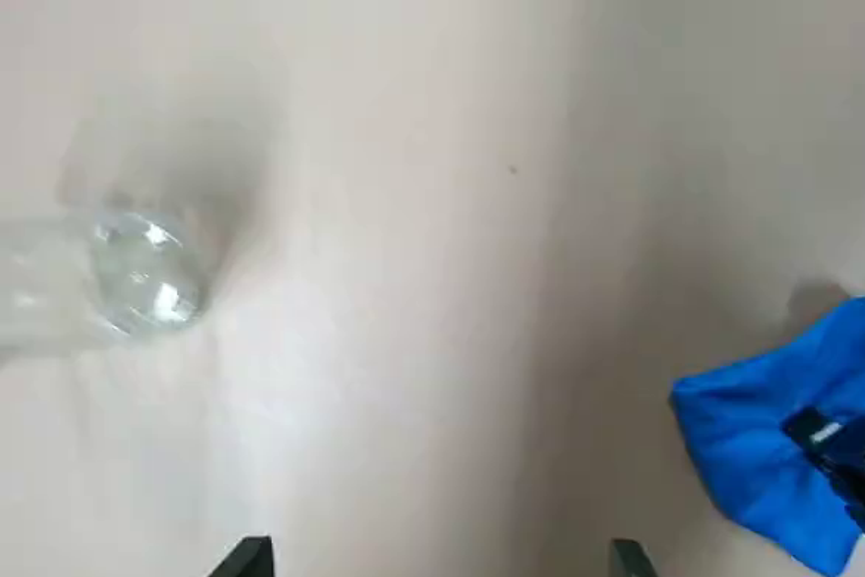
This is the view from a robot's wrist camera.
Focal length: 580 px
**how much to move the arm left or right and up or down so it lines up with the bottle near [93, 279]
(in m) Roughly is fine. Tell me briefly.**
Roughly 0.24 m to the left and 0.08 m up.

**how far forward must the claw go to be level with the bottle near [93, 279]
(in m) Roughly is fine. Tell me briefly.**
About 0.21 m.

